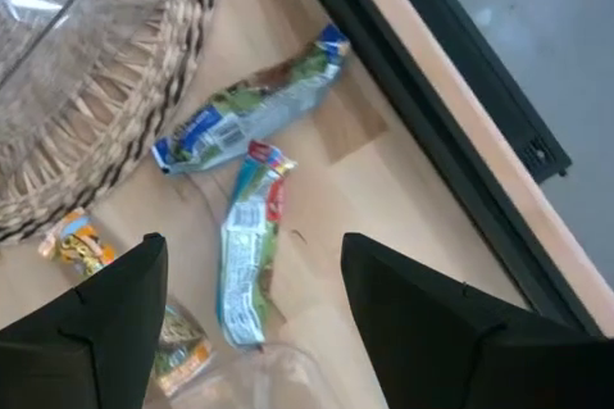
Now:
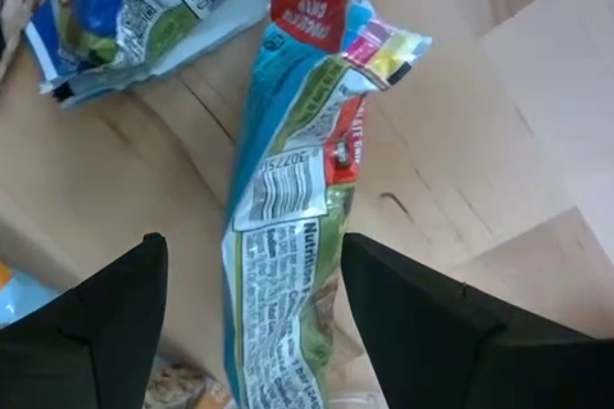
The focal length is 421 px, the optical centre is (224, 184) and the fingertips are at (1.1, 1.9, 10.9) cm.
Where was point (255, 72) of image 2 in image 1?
[240, 170]
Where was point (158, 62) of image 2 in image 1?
[204, 164]
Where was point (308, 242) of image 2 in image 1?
[256, 243]
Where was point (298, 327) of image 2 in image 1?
[251, 289]
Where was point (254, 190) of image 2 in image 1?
[235, 213]
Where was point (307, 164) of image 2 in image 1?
[257, 207]
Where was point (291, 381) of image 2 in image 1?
[246, 314]
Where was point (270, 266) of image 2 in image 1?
[240, 250]
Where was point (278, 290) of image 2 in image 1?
[243, 262]
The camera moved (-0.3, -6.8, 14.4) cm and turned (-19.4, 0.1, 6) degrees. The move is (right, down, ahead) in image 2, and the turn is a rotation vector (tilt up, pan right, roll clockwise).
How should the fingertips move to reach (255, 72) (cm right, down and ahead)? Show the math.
Match in image 1: (240, 170)
Lens distortion: small
Without the rotation = (240, 170) rotated by (19.4, -0.1, -6) degrees = (231, 18)
Disparity in y = 18 - 72 = -54 px
Pixels from centre = 18 - 184 = -166 px
Depth = (focal length * move down - pixels from centre * move ahead) / disparity = (421 * (-6.8) - (-166) * 14.4) / (-54) = (-2862.8 - (-2390.4)) / (-54) = -472.4 / (-54) = 8.7 cm
Right of the camera = (x - centre x) * depth / focal length = (255 - 224) * 8.7 / 421 = 0.6 cm
Down from the camera = (y - centre y) * depth / focal length = (72 - 184) * 8.7 / 421 = -2.3 cm
Offset = (right, down, depth) - fingertips = (0.6, -2.3, 8.7) - (1.1, 1.9, 10.9) = (-0.5, -4.2, -2.2) cm
If I closed now, would that point be between the fingertips? no
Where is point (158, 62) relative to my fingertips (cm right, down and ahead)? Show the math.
Match in image 1: (204, 164)
Lens distortion: small
Without the rotation = (204, 164) rotated by (19.4, -0.1, -6) degrees = (192, 16)
Disparity in y = 16 - 62 = -46 px
Pixels from centre = 16 - 184 = -168 px
Depth = (focal length * move down - pixels from centre * move ahead) / disparity = (421 * (-6.8) - (-168) * 14.4) / (-46) = (-2862.8 - (-2419.2)) / (-46) = -443.6 / (-46) = 9.6 cm
Right of the camera = (x - centre x) * depth / focal length = (158 - 224) * 9.6 / 421 = -1.5 cm
Down from the camera = (y - centre y) * depth / focal length = (62 - 184) * 9.6 / 421 = -2.8 cm
Offset = (right, down, depth) - fingertips = (-1.5, -2.8, 9.6) - (1.1, 1.9, 10.9) = (-2.6, -4.7, -1.3) cm
If I closed now, would that point be between the fingertips? no
